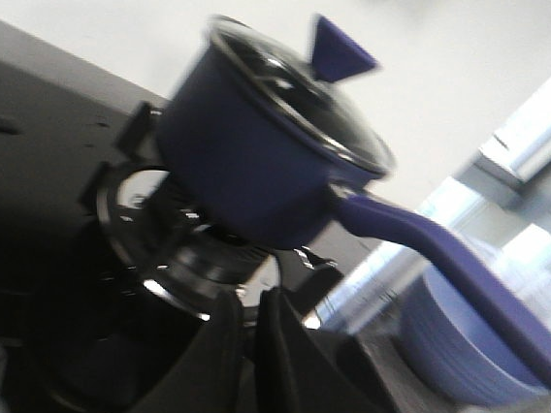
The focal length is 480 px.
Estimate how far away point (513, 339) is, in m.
0.21
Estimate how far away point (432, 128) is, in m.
0.80
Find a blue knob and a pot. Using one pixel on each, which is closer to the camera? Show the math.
Blue knob: at (339, 53), depth ≈ 32.2 cm
Pot: at (252, 166), depth ≈ 28.8 cm
Depths: 28.8 < 32.2
Closer to the camera: pot
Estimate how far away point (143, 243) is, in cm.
33.6
